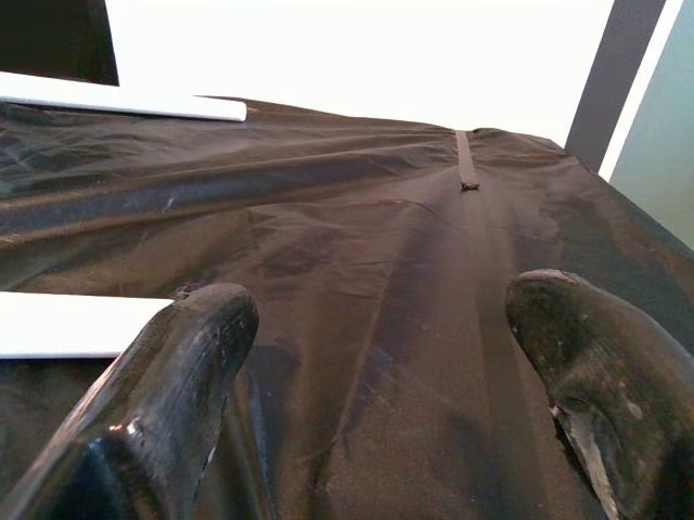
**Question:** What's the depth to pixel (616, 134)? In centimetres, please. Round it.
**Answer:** 77

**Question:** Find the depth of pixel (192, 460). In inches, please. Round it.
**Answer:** 3

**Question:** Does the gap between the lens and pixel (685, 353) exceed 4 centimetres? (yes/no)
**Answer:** yes

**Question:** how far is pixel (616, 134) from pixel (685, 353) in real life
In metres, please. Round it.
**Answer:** 0.86

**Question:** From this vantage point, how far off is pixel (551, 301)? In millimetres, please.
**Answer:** 84

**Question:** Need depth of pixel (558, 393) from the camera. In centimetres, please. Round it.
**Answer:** 8

